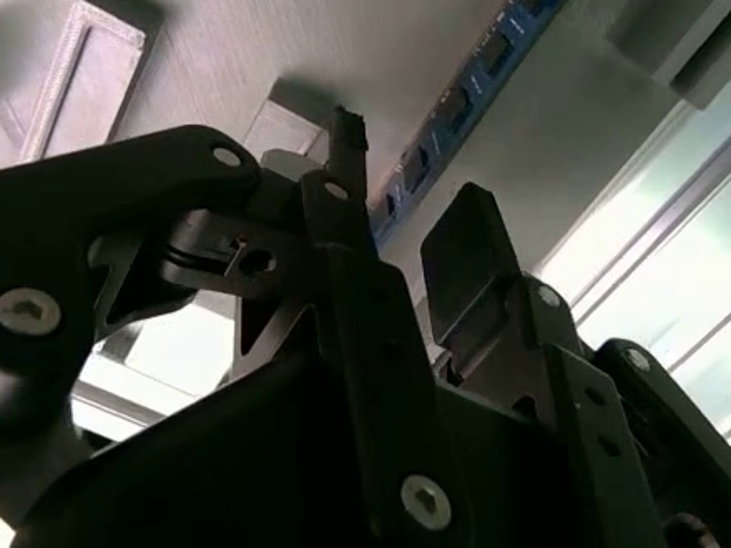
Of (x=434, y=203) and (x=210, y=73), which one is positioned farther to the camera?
(x=434, y=203)

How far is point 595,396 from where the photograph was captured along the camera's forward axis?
0.100 metres

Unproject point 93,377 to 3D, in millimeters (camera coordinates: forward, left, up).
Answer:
(227, 93, -35)

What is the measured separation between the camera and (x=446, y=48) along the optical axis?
155mm

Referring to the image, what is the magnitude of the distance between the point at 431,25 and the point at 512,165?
0.142ft

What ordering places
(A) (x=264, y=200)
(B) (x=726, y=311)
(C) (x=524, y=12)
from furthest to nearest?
1. (B) (x=726, y=311)
2. (C) (x=524, y=12)
3. (A) (x=264, y=200)

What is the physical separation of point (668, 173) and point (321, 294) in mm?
129

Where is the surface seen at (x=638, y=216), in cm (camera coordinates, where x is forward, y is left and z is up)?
(18.9, -7.8, 1.7)

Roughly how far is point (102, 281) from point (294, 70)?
0.284 ft

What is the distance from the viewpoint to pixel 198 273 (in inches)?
4.17

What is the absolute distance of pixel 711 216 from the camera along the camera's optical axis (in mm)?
189

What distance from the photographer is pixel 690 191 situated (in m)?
0.184

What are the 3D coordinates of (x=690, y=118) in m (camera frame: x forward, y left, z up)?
(0.172, -0.086, 0.041)

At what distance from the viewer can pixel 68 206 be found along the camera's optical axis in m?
0.083

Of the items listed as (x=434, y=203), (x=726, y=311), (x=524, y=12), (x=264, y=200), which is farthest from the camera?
(x=726, y=311)

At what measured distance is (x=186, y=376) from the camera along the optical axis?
0.226 m

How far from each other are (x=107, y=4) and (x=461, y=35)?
0.082m

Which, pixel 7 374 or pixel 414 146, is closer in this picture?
pixel 7 374

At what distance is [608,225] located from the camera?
0.190m

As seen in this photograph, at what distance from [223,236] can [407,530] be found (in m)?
0.056

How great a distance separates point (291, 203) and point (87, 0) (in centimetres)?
7.1

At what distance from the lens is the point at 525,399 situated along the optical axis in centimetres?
10.6
